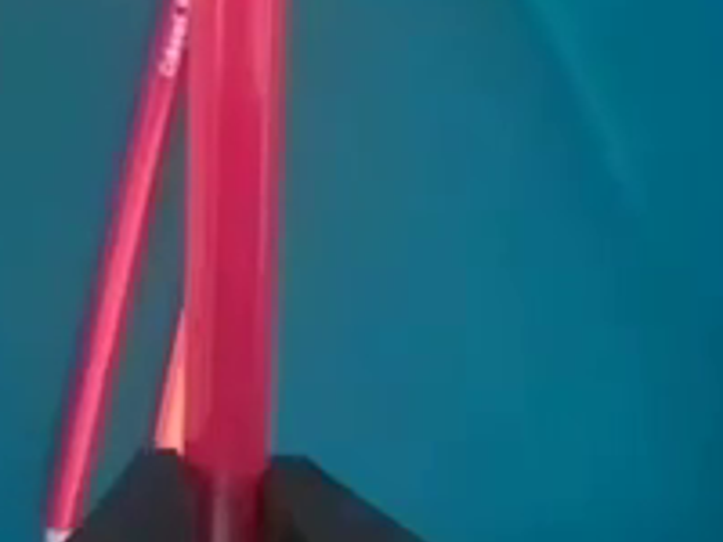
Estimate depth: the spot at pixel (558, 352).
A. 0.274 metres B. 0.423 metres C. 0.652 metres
A.
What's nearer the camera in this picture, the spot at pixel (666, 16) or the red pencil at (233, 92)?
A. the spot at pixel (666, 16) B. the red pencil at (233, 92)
B.
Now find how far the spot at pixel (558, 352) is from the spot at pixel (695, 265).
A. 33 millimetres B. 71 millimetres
A.
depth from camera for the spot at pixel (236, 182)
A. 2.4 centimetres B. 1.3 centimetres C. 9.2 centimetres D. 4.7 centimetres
C.
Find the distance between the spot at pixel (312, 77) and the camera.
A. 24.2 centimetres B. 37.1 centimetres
A.
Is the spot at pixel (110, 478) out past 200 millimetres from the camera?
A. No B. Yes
B.
